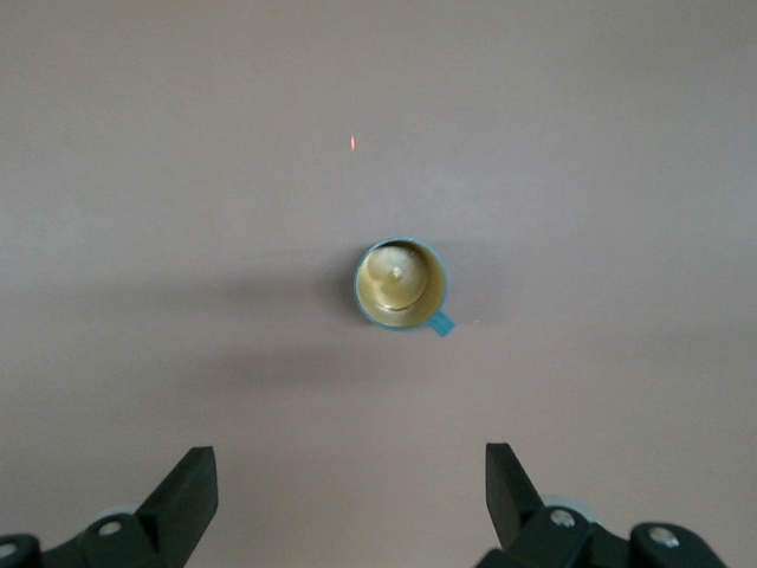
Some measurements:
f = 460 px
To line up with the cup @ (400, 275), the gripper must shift right.
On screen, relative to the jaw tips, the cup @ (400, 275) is higher.
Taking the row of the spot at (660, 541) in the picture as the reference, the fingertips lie above it.
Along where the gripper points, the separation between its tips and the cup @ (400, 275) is 13.1 in.
